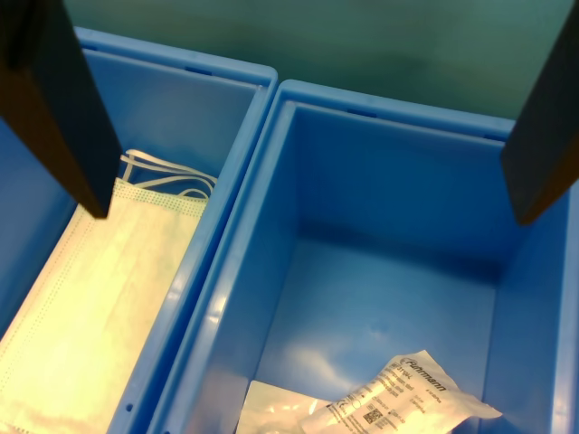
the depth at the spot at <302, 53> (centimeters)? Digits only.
38.1
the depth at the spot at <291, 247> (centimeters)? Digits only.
36.7
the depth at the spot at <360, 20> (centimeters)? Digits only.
34.6
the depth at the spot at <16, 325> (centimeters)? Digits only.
34.9
